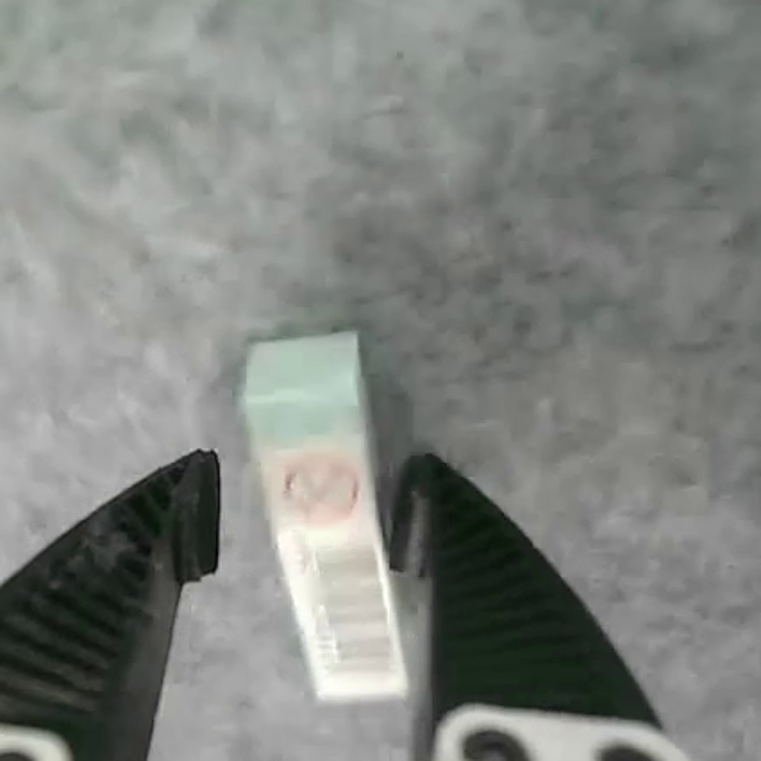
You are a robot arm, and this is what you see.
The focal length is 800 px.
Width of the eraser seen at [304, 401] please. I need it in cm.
1.6 cm

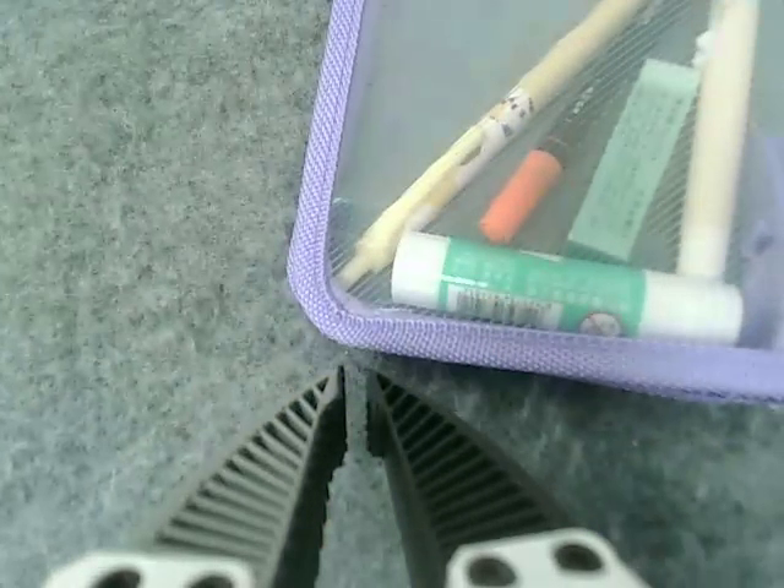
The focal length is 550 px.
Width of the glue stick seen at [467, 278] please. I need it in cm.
1.8 cm

